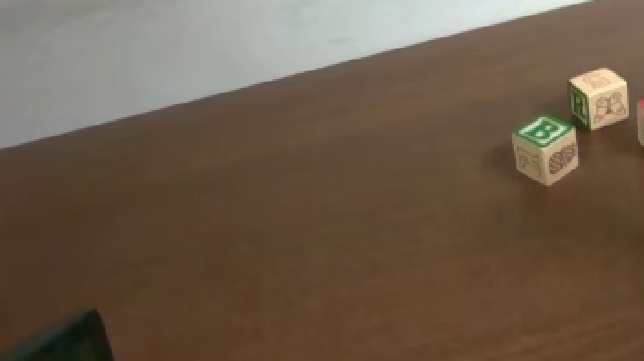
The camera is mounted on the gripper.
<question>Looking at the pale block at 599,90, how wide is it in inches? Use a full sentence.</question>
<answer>Measured across, the pale block at 599,90 comes to 1.5 in.</answer>
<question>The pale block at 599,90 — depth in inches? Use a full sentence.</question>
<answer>From the viewpoint of this photo, the pale block at 599,90 is 16.1 in away.</answer>
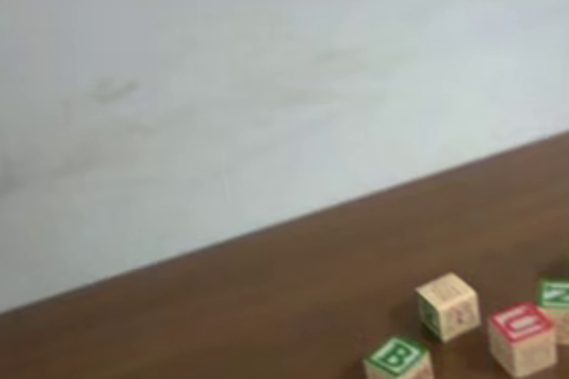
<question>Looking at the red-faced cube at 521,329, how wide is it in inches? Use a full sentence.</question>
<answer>Measured across, the red-faced cube at 521,329 comes to 1.6 in.</answer>
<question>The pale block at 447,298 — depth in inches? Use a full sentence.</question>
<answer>From the viewpoint of this photo, the pale block at 447,298 is 17.7 in away.</answer>
